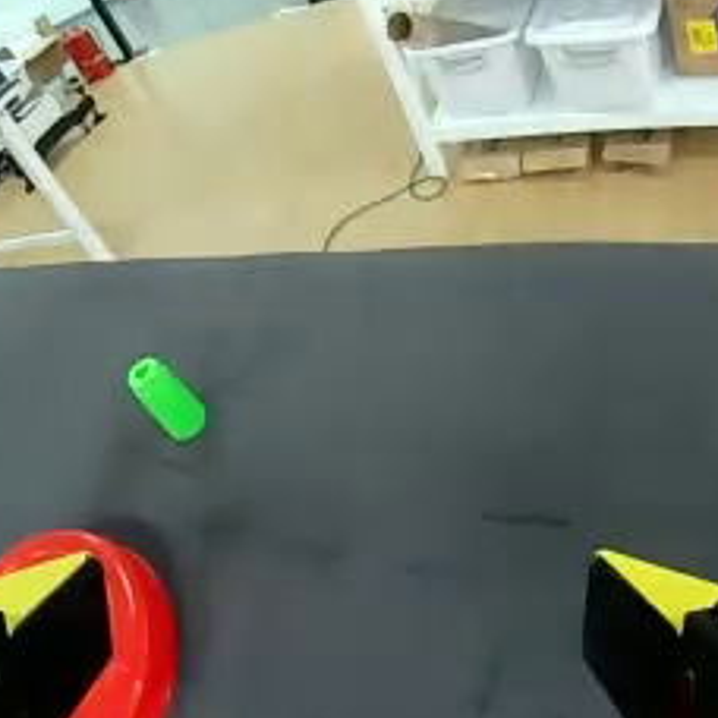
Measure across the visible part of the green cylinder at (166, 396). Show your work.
Real size ≈ 5.7 cm
Edges: (137, 362), (196, 432)
Size in the image = √((196 - 137)² + (432 - 362)²) = 92 px
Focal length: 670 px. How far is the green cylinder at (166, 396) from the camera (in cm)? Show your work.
Distance from the camera = focal length × real size / size in the image = 670 × 5.7 / 92 = 41.5 cm
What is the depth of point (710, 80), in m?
1.322
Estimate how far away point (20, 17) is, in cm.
391.4
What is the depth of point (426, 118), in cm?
161.0
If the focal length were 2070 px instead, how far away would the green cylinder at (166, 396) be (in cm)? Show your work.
Distance from the camera = focal length × real size / size in the image = 2070 × 5.7 / 92 = 128.2 cm
